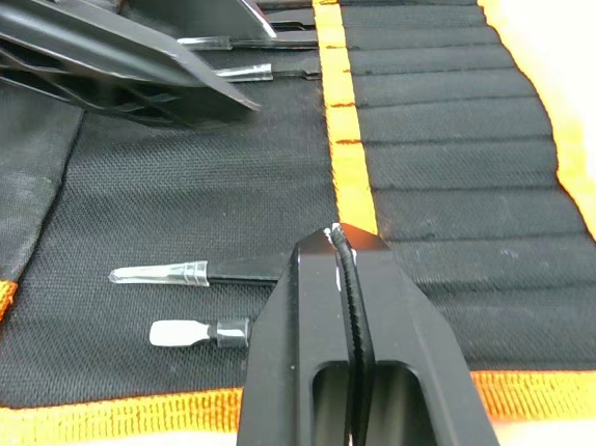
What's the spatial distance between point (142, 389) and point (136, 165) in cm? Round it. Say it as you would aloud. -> Seven centimetres
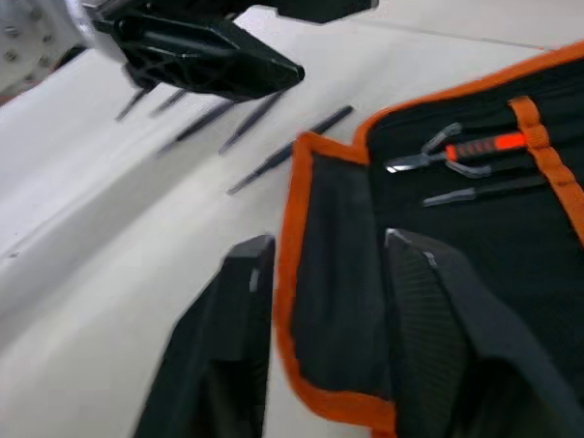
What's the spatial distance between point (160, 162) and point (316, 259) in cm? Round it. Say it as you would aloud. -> Twenty-one centimetres
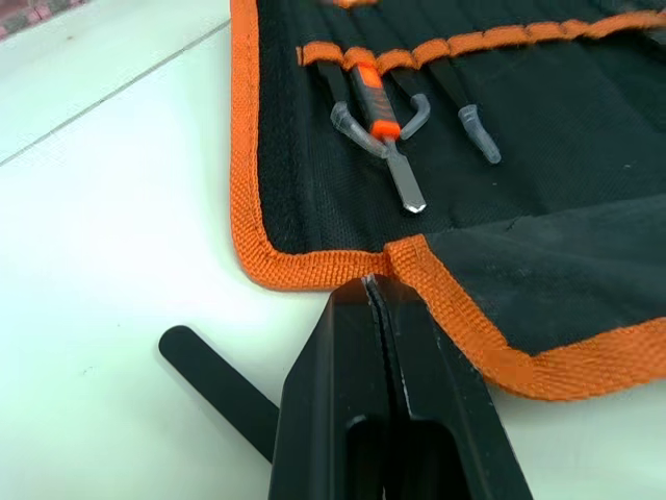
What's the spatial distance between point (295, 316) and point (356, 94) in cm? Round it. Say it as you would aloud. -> Nine centimetres
